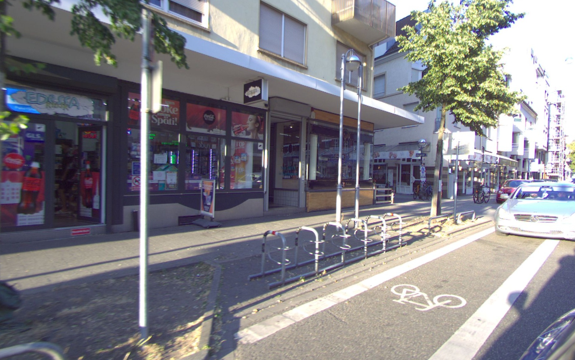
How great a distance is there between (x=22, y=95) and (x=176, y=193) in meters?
3.51

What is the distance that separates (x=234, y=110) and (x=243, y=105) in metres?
0.36

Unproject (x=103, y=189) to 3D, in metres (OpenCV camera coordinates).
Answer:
(-4.02, 0.19, 7.04)

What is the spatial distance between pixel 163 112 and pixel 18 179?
3.09 meters

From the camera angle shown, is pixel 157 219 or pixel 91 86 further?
pixel 157 219

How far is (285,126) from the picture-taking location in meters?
15.3

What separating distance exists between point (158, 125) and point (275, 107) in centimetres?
370

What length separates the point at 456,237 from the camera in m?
8.07

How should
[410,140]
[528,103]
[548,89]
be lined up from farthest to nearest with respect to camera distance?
[548,89], [528,103], [410,140]

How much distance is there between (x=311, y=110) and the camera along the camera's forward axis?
36.5 feet

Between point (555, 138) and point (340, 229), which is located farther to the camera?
point (555, 138)

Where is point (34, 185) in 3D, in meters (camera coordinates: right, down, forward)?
(-4.79, 0.10, 6.14)

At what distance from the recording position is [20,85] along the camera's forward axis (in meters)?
5.82

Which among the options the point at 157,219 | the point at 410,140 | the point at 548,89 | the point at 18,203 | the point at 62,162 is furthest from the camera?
the point at 548,89

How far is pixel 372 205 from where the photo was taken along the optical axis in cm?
1420

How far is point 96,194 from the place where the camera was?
713 centimetres

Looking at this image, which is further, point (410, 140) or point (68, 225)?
point (410, 140)

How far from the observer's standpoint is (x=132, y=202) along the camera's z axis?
24.1 ft

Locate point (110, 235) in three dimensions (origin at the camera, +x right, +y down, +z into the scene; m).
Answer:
(-3.72, 1.11, 6.79)

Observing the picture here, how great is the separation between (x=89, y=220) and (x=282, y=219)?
4848 mm

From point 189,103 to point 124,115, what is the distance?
64.7 inches

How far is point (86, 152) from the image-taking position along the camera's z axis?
7.27m

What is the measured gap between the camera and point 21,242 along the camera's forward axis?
19.5ft
